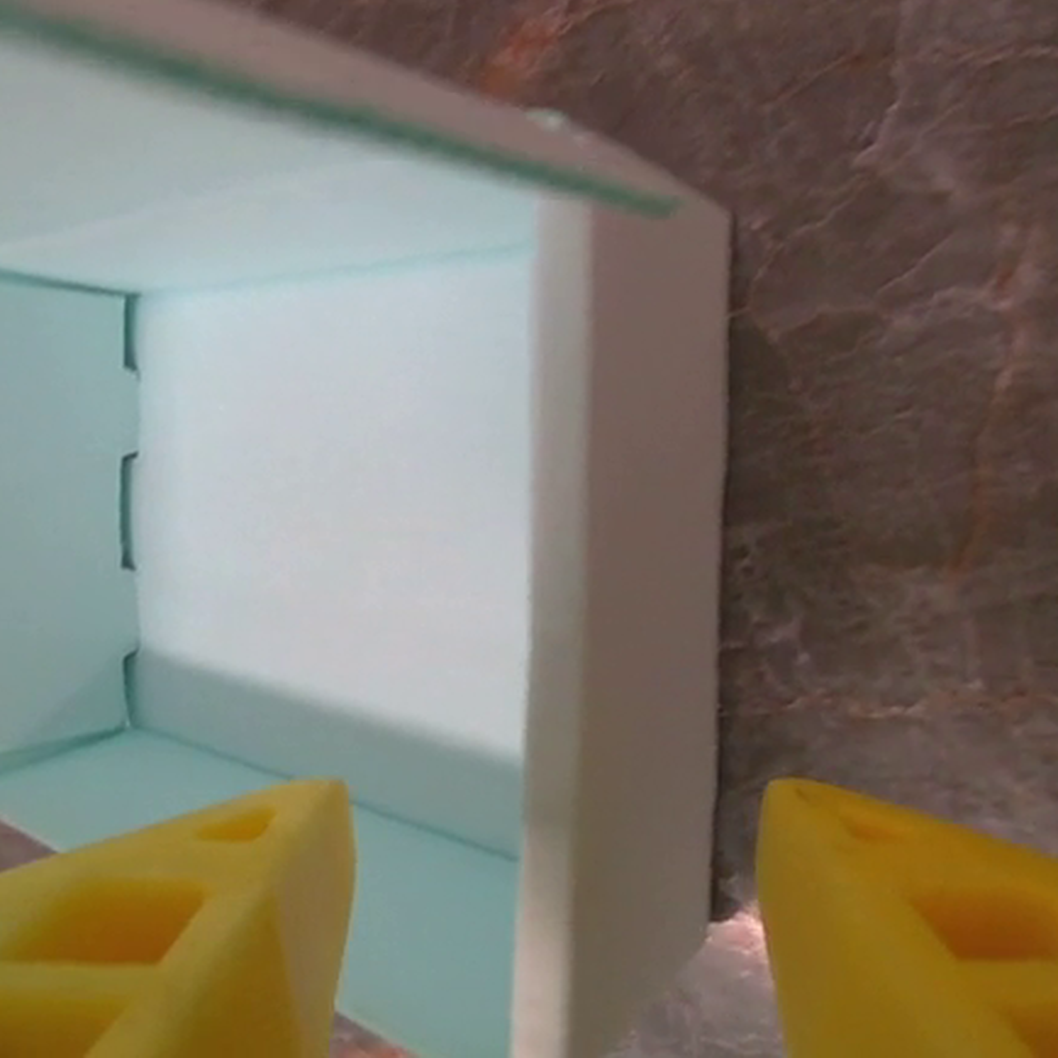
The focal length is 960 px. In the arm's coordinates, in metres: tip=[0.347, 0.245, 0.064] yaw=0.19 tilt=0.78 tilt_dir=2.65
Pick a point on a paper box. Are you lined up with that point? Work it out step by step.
Paper box: at (325, 425)
Where the gripper would land, going straight down: (563, 820)
Offset right in the picture ≈ -0.084 m
Offset up in the picture ≈ 0.044 m
Picture right, in the arm's axes = (cos(yaw), sin(yaw)) = (cos(0.19), sin(0.19)) = (0.982, 0.189)
Picture up, in the arm's axes = (-sin(yaw), cos(yaw)) = (-0.189, 0.982)
Move = offset right × picture right + offset up × picture up = -0.084 × (0.982, 0.189) + 0.044 × (-0.189, 0.982) = (-0.091, 0.027) m
Target = tip + move = (0.347, 0.245) + (-0.091, 0.027) = (0.256, 0.272) m
Length of the move = √((-0.091)² + 0.027²) = 0.095 m
Lined up (within 0.02 m)? 0.095 ≥ 0.02, so no
